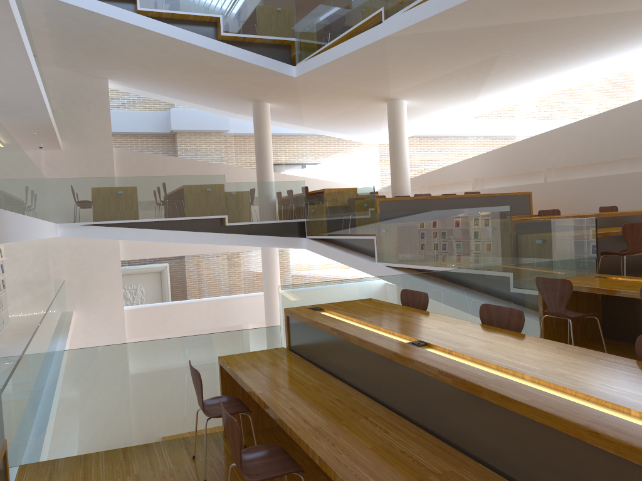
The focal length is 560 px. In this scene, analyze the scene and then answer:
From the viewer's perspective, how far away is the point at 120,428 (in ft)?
13.3

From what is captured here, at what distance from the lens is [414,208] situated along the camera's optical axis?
360 inches

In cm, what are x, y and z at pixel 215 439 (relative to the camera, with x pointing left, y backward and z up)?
(79, -413, -148)

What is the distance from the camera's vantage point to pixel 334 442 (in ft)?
8.03

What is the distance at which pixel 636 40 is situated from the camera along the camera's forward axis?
8.18 meters

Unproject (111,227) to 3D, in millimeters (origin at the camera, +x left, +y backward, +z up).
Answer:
(3683, -9764, 226)

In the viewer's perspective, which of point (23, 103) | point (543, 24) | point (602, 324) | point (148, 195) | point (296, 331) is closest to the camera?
point (296, 331)

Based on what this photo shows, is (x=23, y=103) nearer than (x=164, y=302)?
Yes

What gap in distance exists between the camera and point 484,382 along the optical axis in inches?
85.1

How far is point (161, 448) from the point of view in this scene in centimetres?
402

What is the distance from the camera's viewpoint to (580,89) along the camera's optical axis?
9985 millimetres

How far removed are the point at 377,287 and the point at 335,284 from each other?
38 cm

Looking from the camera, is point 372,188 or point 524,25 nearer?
point 524,25

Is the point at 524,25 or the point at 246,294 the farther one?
the point at 246,294

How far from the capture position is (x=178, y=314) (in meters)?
14.6

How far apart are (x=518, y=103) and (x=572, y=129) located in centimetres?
166

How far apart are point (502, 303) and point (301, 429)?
3.01 meters

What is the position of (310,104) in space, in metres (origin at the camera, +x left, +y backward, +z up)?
(0.25, -13.17, 3.23)

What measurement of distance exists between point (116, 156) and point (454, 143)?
8391mm

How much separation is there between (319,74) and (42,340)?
6698 mm

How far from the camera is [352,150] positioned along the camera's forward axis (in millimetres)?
16709

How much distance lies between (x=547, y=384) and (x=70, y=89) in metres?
13.9

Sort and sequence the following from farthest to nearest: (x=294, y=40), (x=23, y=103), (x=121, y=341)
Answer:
(x=121, y=341) → (x=294, y=40) → (x=23, y=103)
